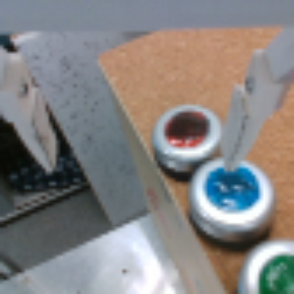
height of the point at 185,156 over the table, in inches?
1.3 inches
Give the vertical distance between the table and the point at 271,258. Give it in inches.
1.5 inches
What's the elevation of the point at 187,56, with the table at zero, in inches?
0.0 inches
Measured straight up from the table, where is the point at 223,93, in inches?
0.0 inches
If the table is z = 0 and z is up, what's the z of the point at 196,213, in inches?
1.2 inches
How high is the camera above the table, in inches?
11.6 inches
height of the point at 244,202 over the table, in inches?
1.5 inches
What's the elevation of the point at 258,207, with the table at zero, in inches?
1.4 inches
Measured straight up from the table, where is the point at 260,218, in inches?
1.3 inches
